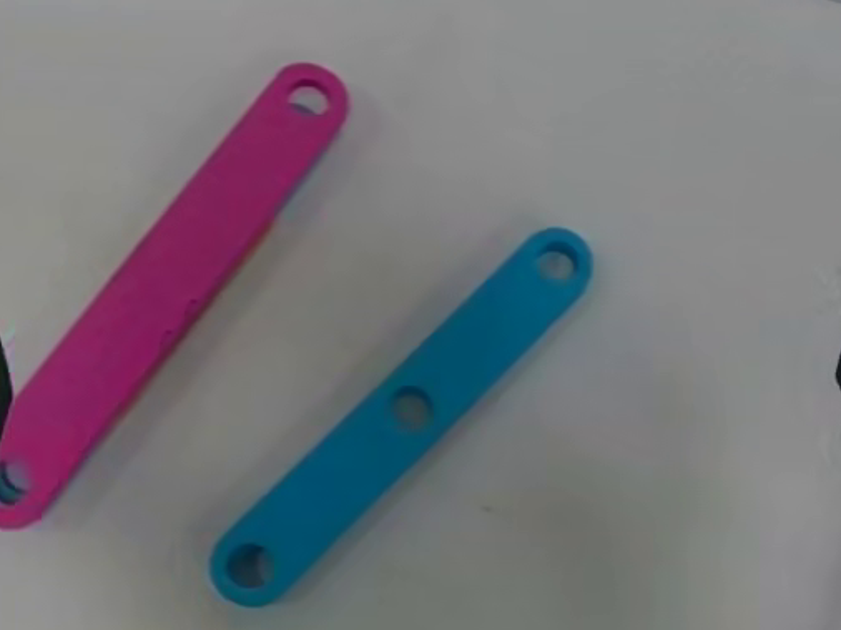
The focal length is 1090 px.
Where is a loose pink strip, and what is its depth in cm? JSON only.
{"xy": [170, 285], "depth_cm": 24.0}
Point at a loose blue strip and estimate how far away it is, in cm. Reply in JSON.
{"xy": [401, 411], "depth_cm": 24.7}
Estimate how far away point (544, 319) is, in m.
0.251
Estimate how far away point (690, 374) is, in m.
0.261
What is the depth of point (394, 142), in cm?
26.9
